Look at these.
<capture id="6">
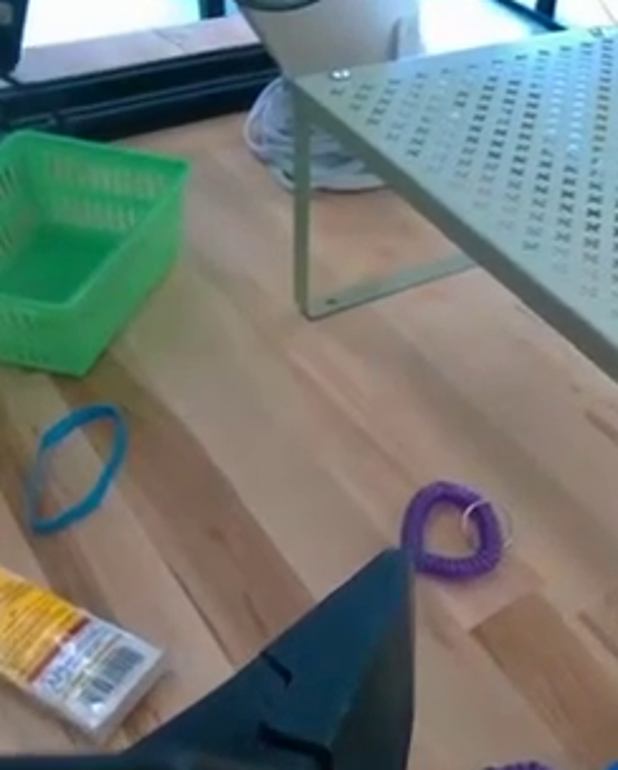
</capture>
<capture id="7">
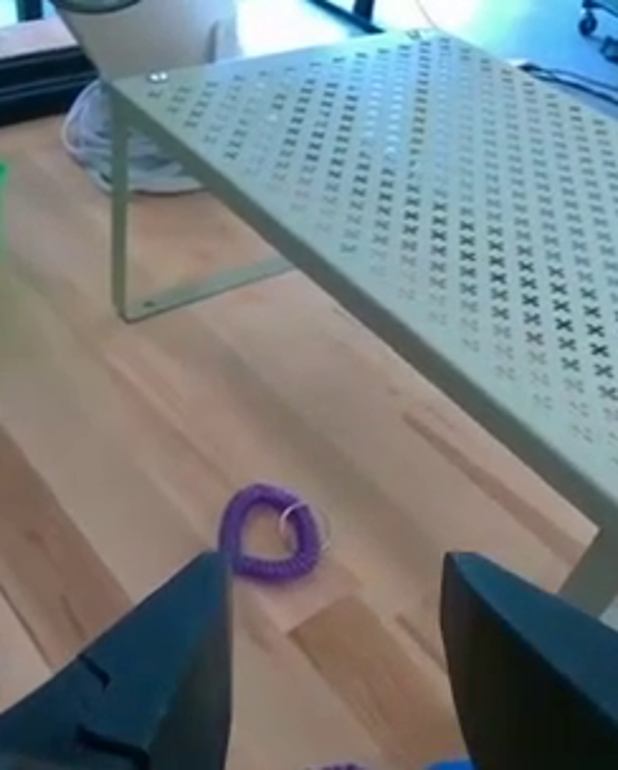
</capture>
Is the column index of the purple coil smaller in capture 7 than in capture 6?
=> yes
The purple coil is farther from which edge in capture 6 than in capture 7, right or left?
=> left
